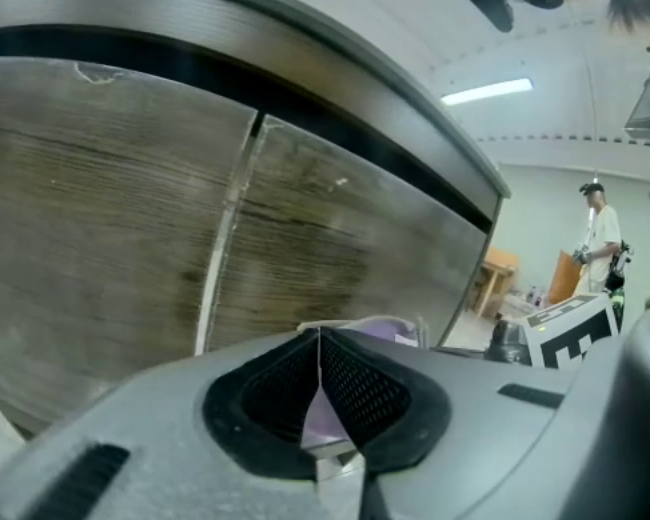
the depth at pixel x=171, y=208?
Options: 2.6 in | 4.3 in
4.3 in
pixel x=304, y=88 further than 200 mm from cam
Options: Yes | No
No
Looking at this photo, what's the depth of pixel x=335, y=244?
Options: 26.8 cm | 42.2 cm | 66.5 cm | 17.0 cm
17.0 cm
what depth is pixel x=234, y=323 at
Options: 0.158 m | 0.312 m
0.158 m
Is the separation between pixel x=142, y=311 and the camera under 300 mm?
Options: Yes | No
Yes
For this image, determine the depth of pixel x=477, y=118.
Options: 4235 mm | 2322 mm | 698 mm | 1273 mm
2322 mm
